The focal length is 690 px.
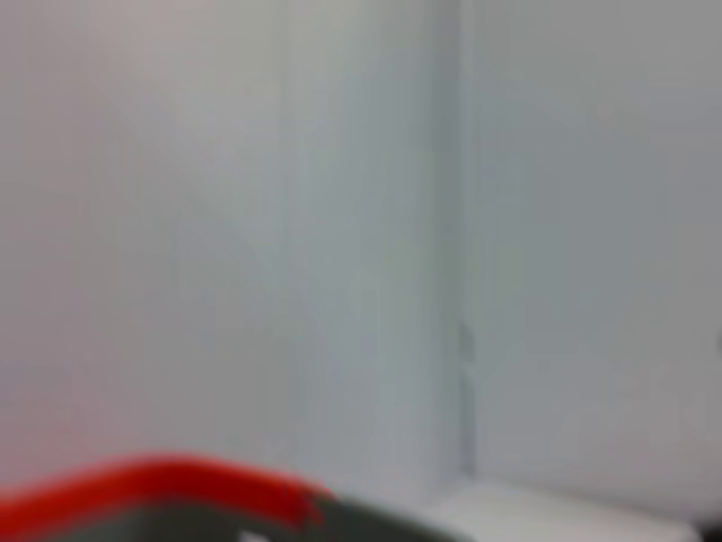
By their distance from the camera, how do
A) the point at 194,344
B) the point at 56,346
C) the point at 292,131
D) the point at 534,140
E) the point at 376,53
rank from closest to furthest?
the point at 56,346 < the point at 194,344 < the point at 292,131 < the point at 376,53 < the point at 534,140

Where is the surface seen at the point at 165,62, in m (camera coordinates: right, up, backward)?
(-0.138, 0.155, -0.504)

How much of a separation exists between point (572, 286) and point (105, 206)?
0.614 m

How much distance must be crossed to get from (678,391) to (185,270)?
24.35 inches

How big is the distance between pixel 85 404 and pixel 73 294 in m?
0.074

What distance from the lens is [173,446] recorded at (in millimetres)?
523

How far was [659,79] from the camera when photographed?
81.5 centimetres

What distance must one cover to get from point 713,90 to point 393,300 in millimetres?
437

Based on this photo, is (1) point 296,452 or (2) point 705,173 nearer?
(1) point 296,452

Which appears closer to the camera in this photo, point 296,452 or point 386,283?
point 296,452

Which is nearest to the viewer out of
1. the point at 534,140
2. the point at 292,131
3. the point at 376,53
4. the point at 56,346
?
the point at 56,346

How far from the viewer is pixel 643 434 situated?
85.4 centimetres

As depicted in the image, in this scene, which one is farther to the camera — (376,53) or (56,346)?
(376,53)

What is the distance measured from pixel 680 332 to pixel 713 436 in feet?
0.416

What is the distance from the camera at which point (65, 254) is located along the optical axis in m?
0.443

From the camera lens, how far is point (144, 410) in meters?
0.500

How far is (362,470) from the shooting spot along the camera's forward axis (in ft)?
2.481

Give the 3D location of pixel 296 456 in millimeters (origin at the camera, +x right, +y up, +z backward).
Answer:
(-55, -172, -655)

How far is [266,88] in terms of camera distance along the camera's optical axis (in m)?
0.599

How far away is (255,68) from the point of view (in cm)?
58.6

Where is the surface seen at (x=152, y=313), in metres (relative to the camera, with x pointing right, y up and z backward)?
(-0.147, -0.027, -0.504)

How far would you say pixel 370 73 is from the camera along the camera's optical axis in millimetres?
737

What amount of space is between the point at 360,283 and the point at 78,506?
39.0 centimetres
